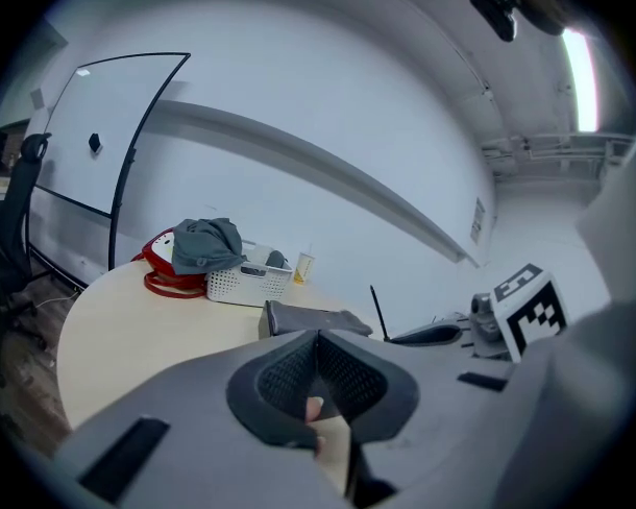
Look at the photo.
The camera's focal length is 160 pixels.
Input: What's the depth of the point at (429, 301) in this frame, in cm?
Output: 166.7 cm
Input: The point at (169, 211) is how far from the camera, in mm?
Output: 681 mm
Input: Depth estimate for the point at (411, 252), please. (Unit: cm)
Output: 135.2 cm
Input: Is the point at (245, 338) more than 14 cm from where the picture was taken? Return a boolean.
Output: true
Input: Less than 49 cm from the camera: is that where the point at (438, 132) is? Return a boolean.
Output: false
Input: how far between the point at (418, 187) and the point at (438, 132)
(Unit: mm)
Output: 696 mm
